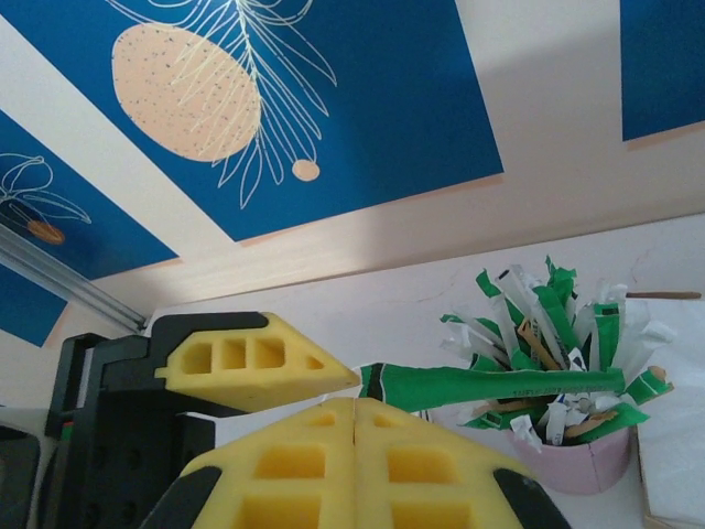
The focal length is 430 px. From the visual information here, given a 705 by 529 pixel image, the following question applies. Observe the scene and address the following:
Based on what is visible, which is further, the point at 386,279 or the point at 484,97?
the point at 386,279

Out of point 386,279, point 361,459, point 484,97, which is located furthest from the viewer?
point 386,279

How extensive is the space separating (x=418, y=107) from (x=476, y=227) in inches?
8.15

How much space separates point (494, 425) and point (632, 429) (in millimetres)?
196

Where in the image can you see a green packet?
(496,382)

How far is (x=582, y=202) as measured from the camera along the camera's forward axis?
0.54 meters

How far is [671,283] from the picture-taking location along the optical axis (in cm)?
47.8

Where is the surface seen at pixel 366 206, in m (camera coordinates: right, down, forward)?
(0.022, -0.079, 0.591)

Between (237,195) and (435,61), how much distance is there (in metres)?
0.32

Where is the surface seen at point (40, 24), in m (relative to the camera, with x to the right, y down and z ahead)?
(-0.316, -0.244, 0.437)

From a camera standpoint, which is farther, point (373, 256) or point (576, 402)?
point (373, 256)

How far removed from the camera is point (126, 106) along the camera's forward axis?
506 millimetres

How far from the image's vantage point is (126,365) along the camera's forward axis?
0.14m

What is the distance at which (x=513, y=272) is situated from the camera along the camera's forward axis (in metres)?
0.33

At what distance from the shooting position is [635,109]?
431 mm

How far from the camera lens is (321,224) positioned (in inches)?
24.90

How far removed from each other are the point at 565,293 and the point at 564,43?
0.797ft

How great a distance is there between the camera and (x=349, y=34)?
16.07 inches
